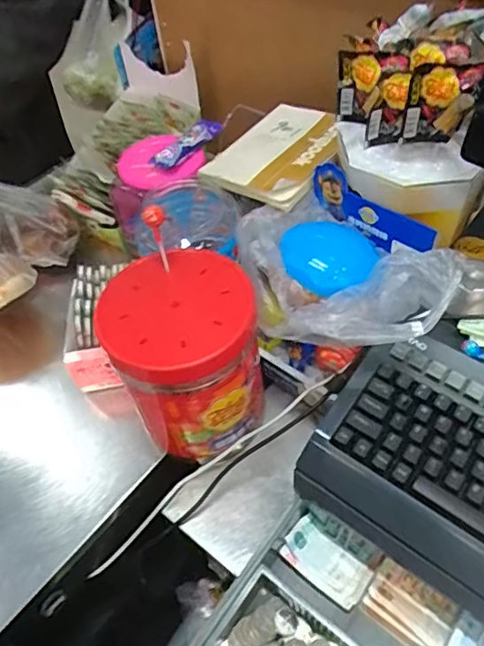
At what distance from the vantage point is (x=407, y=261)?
47.5 cm

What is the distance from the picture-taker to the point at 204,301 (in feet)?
1.652

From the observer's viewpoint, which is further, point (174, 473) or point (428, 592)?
point (174, 473)

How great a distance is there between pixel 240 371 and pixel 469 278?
10.01 inches

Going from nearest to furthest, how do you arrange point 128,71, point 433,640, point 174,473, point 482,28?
1. point 433,640
2. point 482,28
3. point 174,473
4. point 128,71

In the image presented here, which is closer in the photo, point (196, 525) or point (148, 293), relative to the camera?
point (148, 293)

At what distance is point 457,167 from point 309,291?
0.656 feet

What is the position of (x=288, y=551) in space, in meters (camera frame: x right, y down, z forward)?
(0.044, 0.211, 0.499)

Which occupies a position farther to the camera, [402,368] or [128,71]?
[128,71]

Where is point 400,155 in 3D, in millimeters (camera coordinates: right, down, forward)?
(167, -175, 539)

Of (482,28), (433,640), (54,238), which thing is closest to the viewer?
(433,640)

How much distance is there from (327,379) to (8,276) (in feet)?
1.443

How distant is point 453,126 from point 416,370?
0.241 m

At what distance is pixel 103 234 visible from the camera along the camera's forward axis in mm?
829

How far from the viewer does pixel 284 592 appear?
462mm

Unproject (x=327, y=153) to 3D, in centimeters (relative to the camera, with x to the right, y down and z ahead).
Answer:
(10.9, -21.6, 65.9)

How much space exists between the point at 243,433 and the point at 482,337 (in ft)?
0.896

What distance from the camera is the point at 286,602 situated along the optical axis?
18.16 inches

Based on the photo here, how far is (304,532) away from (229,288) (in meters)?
0.244

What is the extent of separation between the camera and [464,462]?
0.444 meters

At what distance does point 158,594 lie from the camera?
2.674 ft

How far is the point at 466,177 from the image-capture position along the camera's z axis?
0.533 m

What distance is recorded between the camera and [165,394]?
48.7 centimetres
